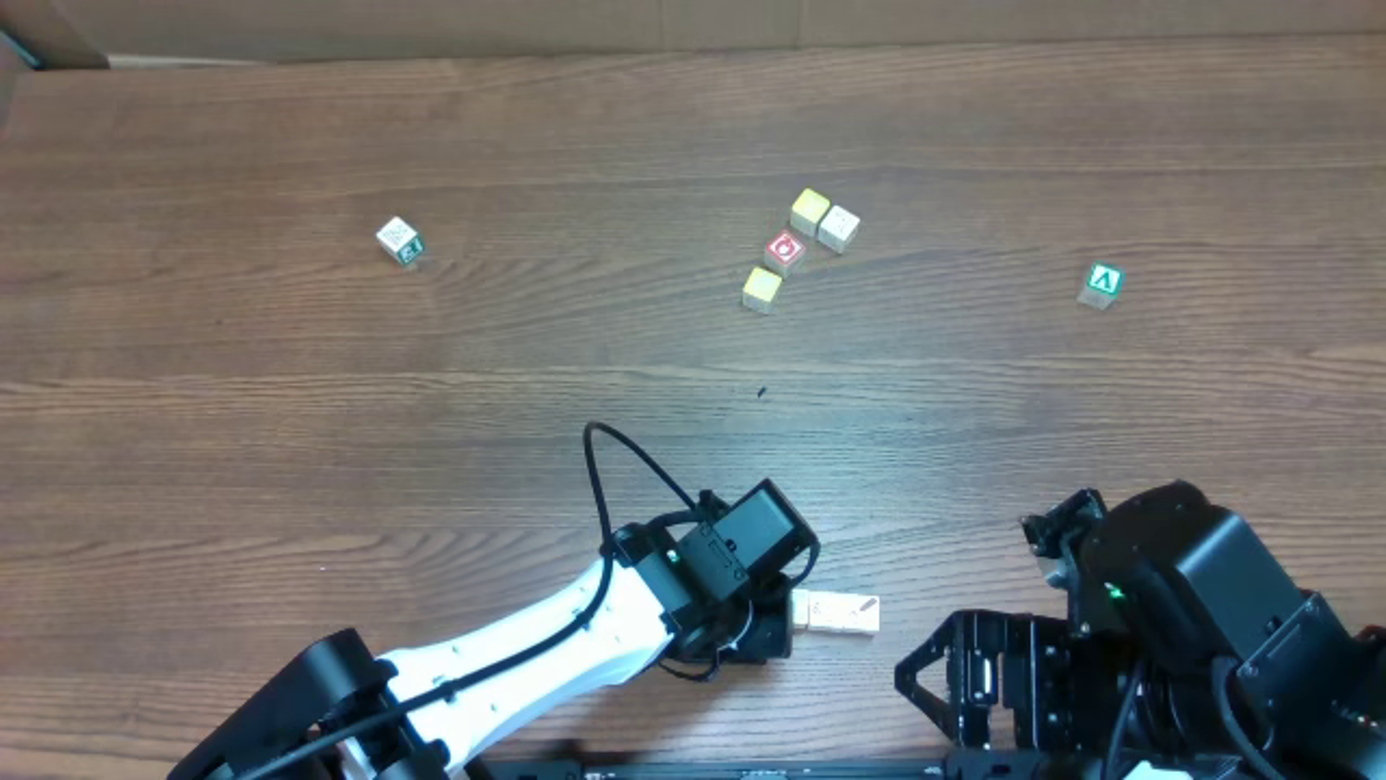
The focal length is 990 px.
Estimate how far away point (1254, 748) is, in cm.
39.1
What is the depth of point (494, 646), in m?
0.492
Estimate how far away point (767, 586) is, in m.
0.762
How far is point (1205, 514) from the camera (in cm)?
39.9
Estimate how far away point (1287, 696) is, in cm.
39.4
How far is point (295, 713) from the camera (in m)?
0.431
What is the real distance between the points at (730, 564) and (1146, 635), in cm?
28.3
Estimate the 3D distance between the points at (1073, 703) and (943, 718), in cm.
6.4
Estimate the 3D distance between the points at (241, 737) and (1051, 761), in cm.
54.3
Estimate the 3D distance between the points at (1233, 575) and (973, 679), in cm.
14.6
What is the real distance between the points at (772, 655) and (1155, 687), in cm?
33.3
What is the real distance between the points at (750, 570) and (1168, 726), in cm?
28.4
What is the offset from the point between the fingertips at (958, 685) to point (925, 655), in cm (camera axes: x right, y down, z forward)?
-3.1, -3.2, -5.1
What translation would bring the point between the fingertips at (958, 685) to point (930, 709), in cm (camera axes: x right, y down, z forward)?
-3.2, -0.6, -6.3
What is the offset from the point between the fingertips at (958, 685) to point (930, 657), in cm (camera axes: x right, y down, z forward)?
-3.0, -3.2, -5.7
